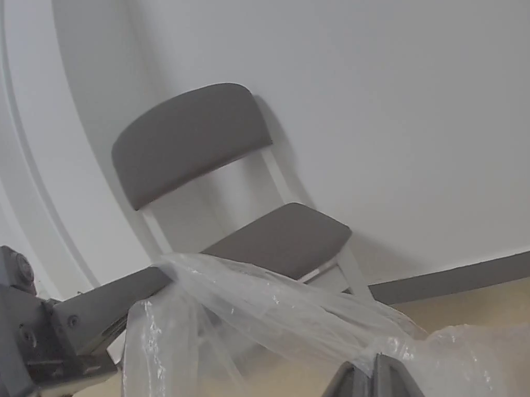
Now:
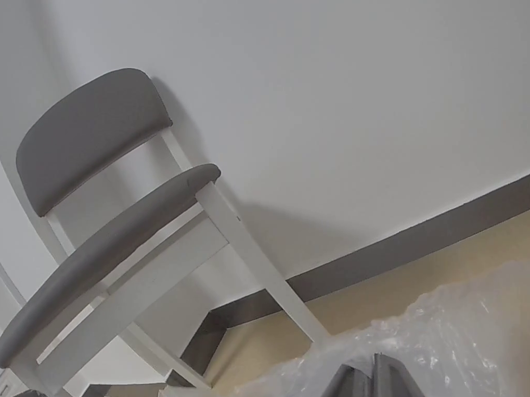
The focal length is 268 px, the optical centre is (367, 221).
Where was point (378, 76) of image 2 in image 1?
[468, 138]
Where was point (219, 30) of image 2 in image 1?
[329, 67]
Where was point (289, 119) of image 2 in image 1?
[383, 160]
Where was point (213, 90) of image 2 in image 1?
[316, 121]
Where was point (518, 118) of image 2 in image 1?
out of view
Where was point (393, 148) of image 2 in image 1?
[468, 200]
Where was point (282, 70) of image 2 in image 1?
[384, 118]
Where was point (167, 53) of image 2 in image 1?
[273, 76]
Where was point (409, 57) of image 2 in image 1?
[498, 127]
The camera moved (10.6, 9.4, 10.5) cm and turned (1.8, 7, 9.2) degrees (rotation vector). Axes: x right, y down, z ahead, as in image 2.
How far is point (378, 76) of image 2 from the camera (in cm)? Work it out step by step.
Match in image 1: (468, 138)
Lens distortion: too large to triangulate
Depth: about 50.2 cm
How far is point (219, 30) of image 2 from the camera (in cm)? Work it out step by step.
Match in image 1: (329, 67)
Lens distortion: too large to triangulate
Depth: about 45.1 cm
